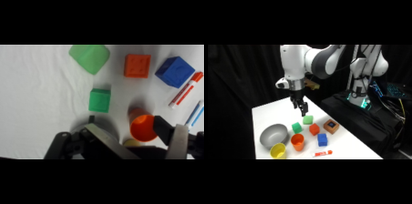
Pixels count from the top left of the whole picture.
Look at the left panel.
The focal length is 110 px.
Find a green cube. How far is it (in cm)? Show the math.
Position in the image: (99, 100)
Opposite edges: (89, 99), (109, 101)
Span in pixels = sqrt((109 - 89)^2 + (101 - 99)^2) = 20 px
True span: about 5.5 cm
Distance from the camera = focal length * true span / span in pixels = 110 * 5.5 / 20 = 30.2 cm
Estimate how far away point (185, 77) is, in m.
0.276
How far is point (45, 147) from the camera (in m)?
0.419
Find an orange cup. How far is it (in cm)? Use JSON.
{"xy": [142, 126], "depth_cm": 35.9}
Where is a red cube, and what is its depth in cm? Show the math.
Position in the image: (137, 66)
Opposite edges: (125, 65), (149, 66)
Span in pixels = sqrt((149 - 125)^2 + (66 - 65)^2) = 24 px
True span: about 5.8 cm
Distance from the camera = focal length * true span / span in pixels = 110 * 5.8 / 24 = 26.6 cm
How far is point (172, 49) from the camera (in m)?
0.305
